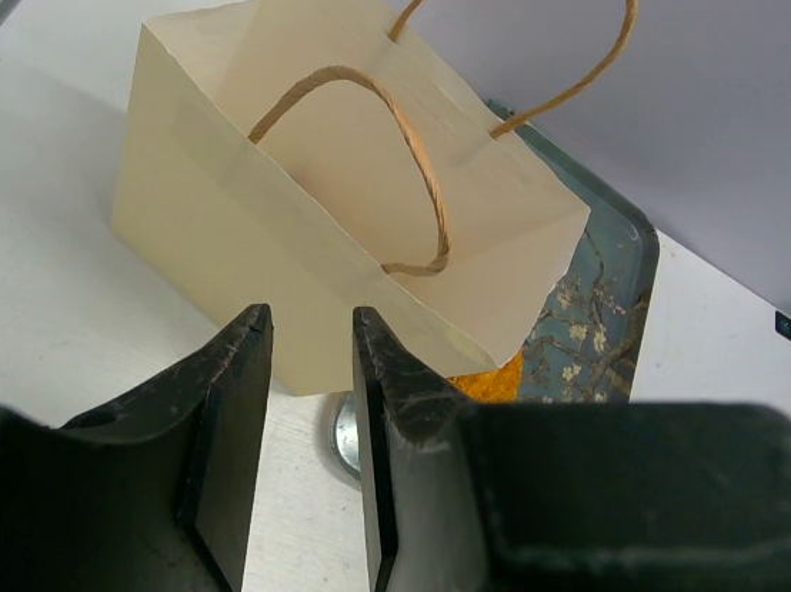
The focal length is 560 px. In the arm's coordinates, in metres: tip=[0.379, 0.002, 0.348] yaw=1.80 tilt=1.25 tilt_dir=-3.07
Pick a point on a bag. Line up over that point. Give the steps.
Bag: pixel (314, 221)
Where the gripper would land: (147, 401)
Error right in the image ≈ 0.033 m
Error up in the image ≈ 0.061 m
Image right, in the arm's axes = (cos(yaw), sin(yaw)) = (cos(1.80), sin(1.80)) = (-0.227, 0.974)
Image up, in the arm's axes = (-sin(yaw), cos(yaw)) = (-0.974, -0.227)
Move = error right * image right + error up * image up = 0.033 * (-0.227, 0.974) + 0.061 * (-0.974, -0.227) = (-0.067, 0.018) m
Goal = tip + move = (0.379, 0.002) + (-0.067, 0.018) = (0.312, 0.020) m
Length of the move = sqrt((-0.067)^2 + 0.018^2) = 0.069 m
Already lined up (within 0.02 m)? 0.069 >= 0.02, so no
